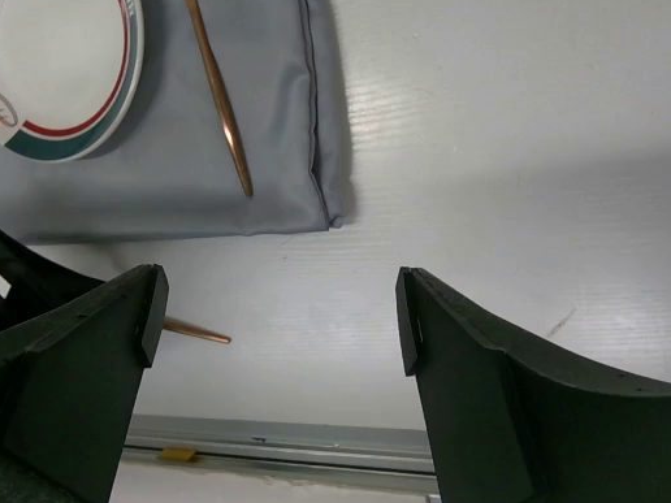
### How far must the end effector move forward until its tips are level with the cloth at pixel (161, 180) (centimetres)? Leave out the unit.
19.4

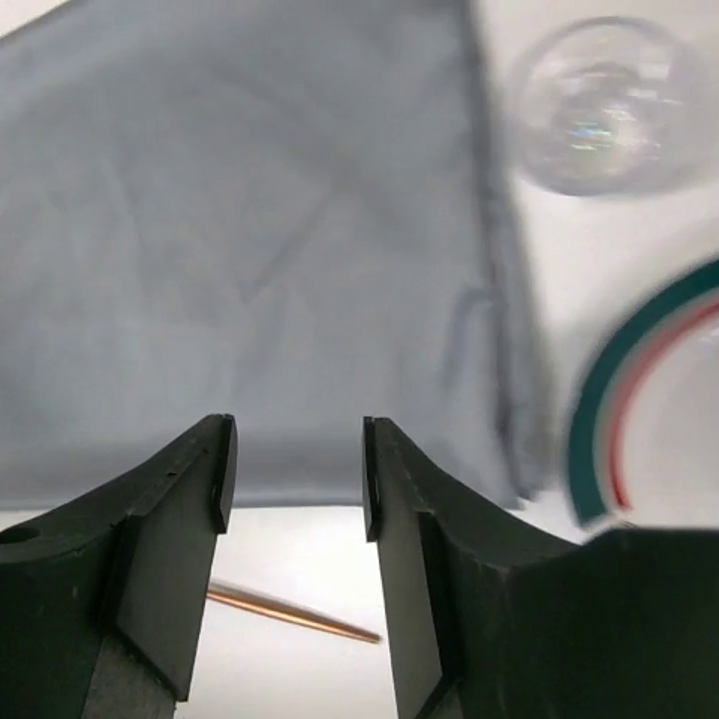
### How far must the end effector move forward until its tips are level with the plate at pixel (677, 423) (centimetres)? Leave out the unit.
7.3

